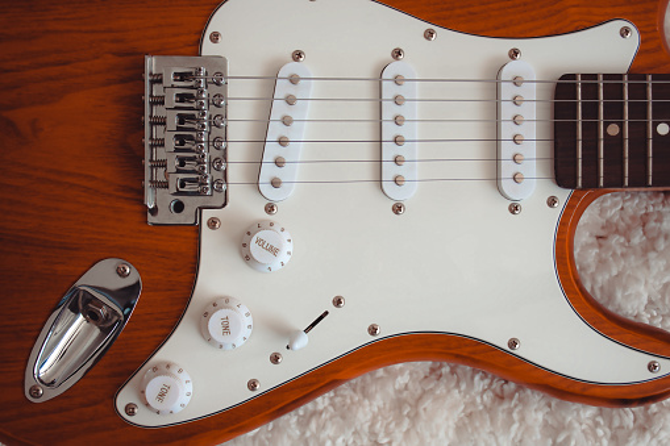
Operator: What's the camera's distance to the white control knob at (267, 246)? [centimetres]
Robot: Its depth is about 43.7 centimetres.
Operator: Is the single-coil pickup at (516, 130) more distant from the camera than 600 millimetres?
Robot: No
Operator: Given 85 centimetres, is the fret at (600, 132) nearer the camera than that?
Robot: Yes
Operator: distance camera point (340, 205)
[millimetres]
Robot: Somewhere near 448 millimetres.
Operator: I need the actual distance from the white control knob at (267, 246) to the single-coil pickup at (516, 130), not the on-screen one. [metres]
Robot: approx 0.138 metres
